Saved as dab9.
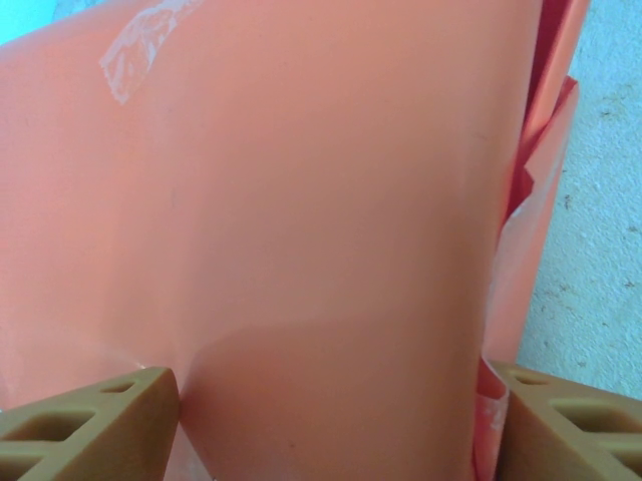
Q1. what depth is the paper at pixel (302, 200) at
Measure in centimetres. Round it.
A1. 8

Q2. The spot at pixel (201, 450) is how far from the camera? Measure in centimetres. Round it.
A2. 9

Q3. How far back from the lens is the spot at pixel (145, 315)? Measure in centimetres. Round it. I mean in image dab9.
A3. 10

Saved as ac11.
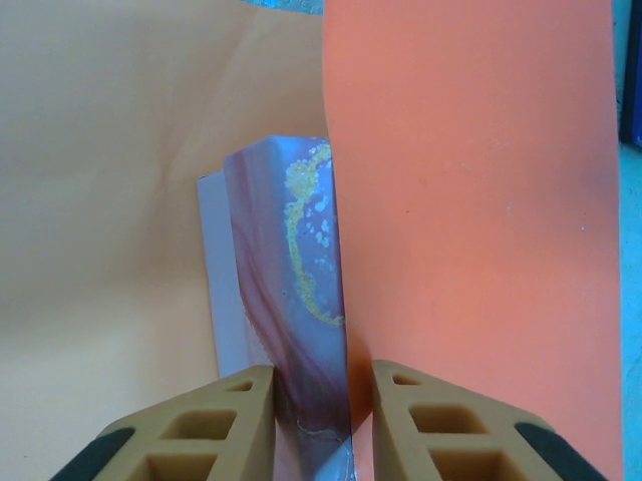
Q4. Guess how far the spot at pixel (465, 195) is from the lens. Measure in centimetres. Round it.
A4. 11

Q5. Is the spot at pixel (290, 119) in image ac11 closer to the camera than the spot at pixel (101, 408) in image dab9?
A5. No

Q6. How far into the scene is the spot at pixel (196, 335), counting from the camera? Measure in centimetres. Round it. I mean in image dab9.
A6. 9

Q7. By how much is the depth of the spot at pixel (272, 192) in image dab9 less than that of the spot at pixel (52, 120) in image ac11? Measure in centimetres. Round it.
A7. 3

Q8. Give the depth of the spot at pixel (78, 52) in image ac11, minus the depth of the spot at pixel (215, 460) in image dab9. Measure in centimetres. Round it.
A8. 3

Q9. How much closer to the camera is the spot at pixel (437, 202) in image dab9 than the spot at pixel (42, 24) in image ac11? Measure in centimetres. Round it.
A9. 4

